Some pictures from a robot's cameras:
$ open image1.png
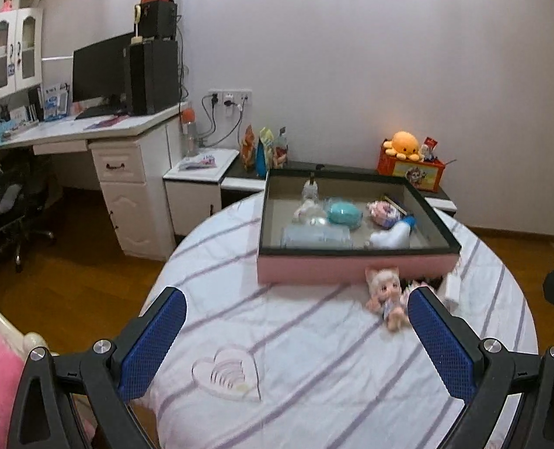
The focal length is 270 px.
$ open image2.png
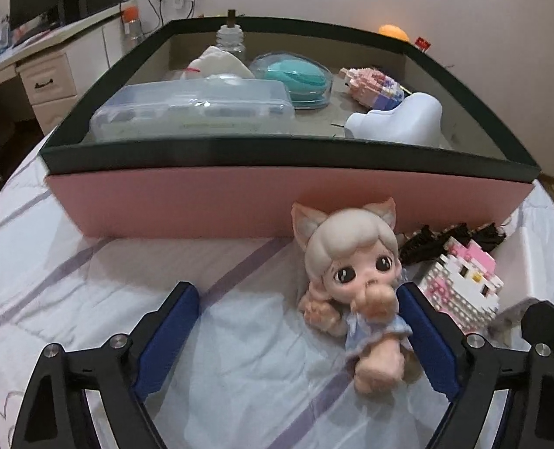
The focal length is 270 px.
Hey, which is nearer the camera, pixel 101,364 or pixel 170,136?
pixel 101,364

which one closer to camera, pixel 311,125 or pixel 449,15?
pixel 311,125

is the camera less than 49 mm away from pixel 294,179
no

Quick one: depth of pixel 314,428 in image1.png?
approximately 186 mm

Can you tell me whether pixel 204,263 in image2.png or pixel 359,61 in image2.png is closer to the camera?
pixel 204,263 in image2.png

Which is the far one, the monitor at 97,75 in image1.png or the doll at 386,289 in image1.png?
the monitor

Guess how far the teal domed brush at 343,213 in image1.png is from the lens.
approximately 422 mm

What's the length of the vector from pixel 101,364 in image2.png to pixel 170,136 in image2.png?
approximately 78 mm

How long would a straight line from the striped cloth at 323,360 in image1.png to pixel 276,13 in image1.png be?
approximately 1451 mm

